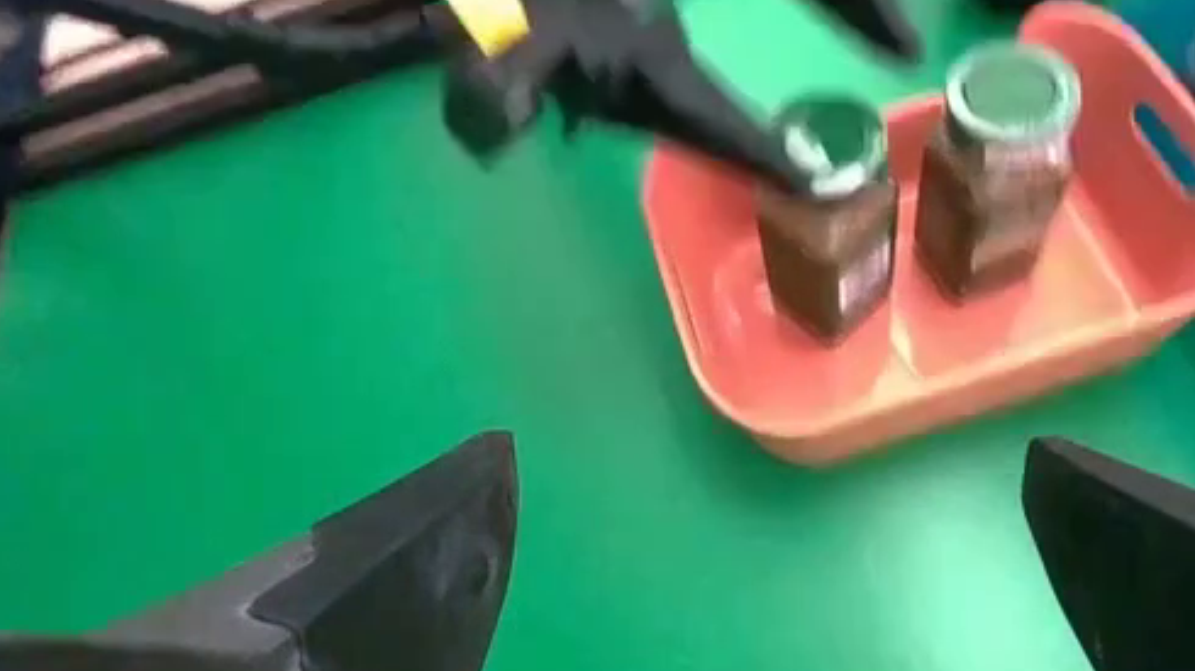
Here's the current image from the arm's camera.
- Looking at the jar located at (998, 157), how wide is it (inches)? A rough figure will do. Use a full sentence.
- The estimated width of the jar located at (998, 157) is 2 in.
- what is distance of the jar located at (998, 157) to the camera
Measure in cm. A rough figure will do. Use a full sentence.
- The distance between the lens and the jar located at (998, 157) is 27 cm.
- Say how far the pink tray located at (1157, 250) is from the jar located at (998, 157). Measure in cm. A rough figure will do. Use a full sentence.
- The actual distance between the pink tray located at (1157, 250) and the jar located at (998, 157) is close to 10 cm.
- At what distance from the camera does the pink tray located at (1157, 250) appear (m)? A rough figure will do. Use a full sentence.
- The camera is separated from the pink tray located at (1157, 250) by 0.32 m.
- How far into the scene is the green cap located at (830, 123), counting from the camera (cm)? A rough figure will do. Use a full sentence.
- From the lens, the green cap located at (830, 123) is about 27 cm away.
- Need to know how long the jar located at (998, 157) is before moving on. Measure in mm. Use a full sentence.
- At full length, the jar located at (998, 157) measures close to 103 mm.
